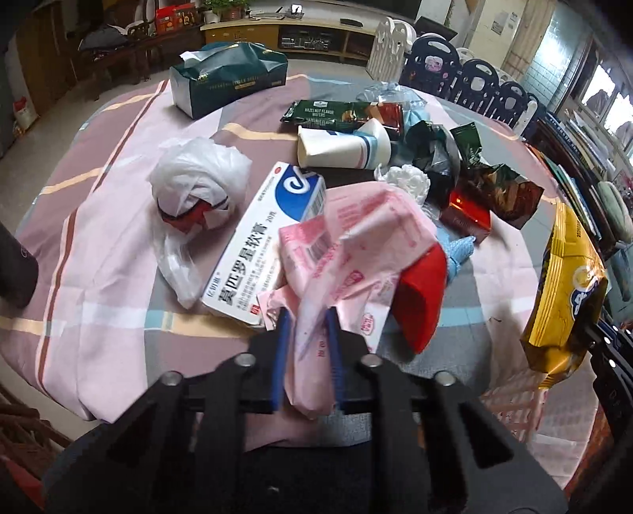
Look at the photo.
From the camera, how far is point (270, 117), in cm? A rough figure will do. 26
Depth check: which is nearer the camera, point (237, 237) or point (285, 174)? point (237, 237)
Point (358, 282) — depth, in cm? A rough figure will do. 12
Tell me how far it is between point (343, 174) and point (426, 250). I need it in cm. A rough figure will do. 12
